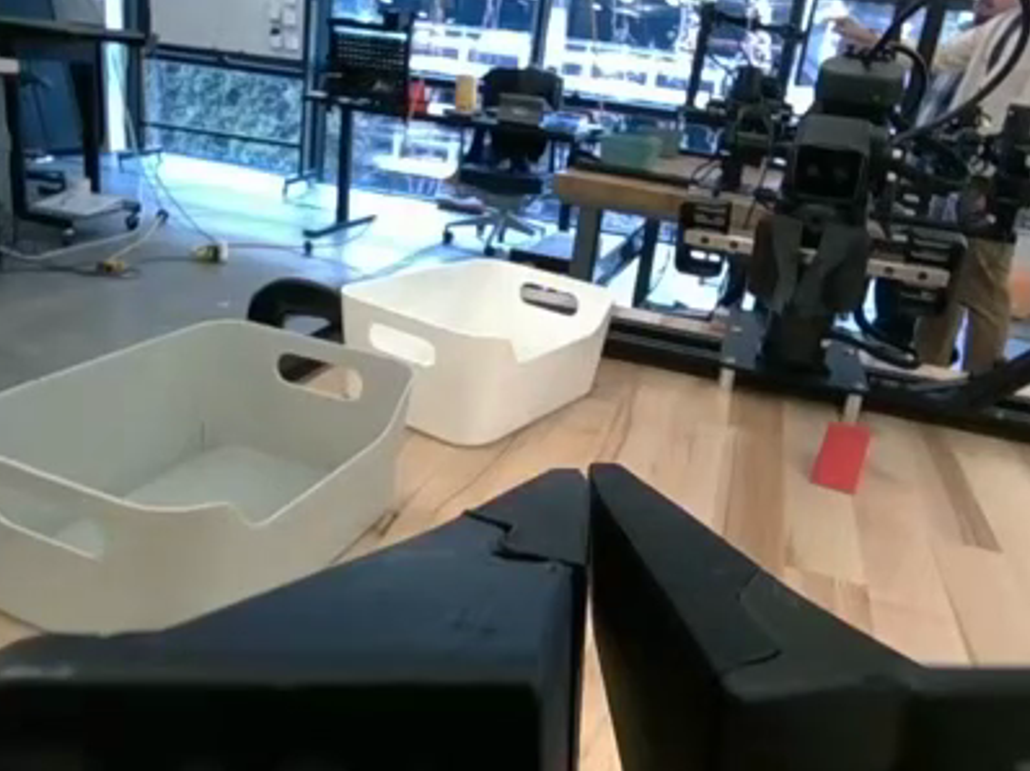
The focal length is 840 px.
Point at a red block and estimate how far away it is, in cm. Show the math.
Location: (839, 466)
Endpoints: (833, 486), (850, 424)
Size in pixels = sqrt((850 - 833)**2 + (486 - 424)**2) = 64 px
Physical size ~ 4.5 cm
Distance = focal length * physical size / size in pixels = 840 * 4.5 / 64 = 59.1 cm
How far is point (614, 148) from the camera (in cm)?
220.5
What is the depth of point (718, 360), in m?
0.745
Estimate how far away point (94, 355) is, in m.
2.661
